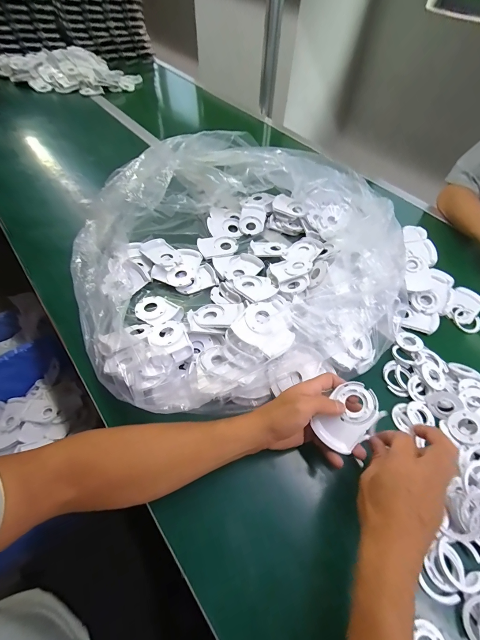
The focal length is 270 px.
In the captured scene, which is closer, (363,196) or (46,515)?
(46,515)

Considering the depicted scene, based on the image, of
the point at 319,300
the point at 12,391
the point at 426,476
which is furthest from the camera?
the point at 12,391

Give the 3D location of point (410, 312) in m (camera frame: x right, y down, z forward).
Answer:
(0.325, -0.012, 0.495)

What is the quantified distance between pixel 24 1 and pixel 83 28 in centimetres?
21.6

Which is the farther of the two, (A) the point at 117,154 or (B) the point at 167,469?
(A) the point at 117,154

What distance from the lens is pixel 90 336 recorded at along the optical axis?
415 millimetres

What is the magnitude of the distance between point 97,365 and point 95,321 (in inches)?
3.15

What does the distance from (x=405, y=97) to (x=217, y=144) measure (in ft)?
5.648

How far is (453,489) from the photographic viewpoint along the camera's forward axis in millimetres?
318

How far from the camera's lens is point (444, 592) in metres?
0.278

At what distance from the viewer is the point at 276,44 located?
898 millimetres

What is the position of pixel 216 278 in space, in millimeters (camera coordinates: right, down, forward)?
(-43, -80, 538)

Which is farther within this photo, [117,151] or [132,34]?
[132,34]

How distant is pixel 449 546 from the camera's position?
30.1 cm

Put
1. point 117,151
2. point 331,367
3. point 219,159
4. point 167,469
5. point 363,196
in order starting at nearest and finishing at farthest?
point 167,469 → point 331,367 → point 363,196 → point 219,159 → point 117,151

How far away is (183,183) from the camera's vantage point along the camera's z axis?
2.087 ft

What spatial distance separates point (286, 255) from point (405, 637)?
1.750ft

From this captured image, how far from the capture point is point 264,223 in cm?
64.0

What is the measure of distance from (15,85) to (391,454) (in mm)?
1760

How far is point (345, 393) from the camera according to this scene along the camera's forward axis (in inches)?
13.12

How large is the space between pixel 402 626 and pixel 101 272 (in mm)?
585

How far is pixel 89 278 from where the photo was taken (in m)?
0.460

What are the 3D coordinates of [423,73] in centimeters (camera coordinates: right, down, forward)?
(105.0, -140.0, 150.8)
